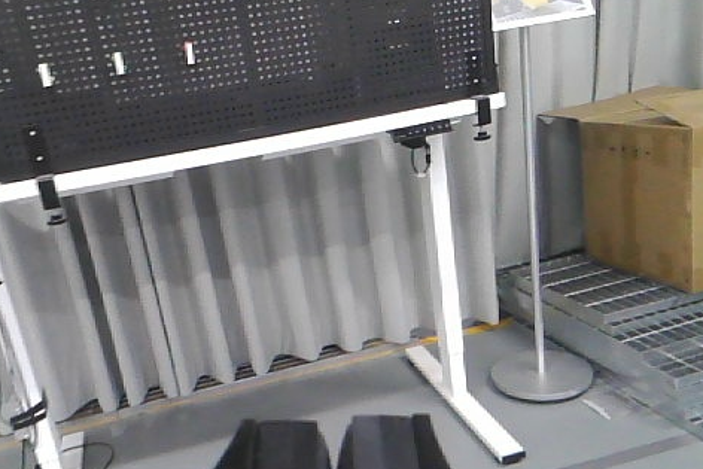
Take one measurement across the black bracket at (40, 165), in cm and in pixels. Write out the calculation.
Real span ≈ 17.7 cm
Opposite edges: (31, 127), (56, 225)
Span in pixels = √((56 - 31)² + (225 - 127)²) = 101 px
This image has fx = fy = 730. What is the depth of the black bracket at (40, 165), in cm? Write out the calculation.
Depth = focal length × real span / span in pixels = 730 × 17.7 / 101 = 127.9 cm
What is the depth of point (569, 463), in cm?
166.9
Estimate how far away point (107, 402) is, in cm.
214.3
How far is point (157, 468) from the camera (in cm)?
189.3
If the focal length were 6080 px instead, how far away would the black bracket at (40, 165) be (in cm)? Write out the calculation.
Depth = focal length × real span / span in pixels = 6080 × 17.7 / 101 = 1065.5 cm
